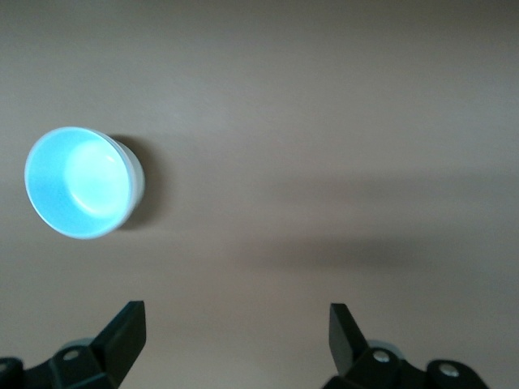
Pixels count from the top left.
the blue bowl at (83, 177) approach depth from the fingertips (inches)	8.6
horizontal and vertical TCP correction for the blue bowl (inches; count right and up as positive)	[-7.8, +2.2]
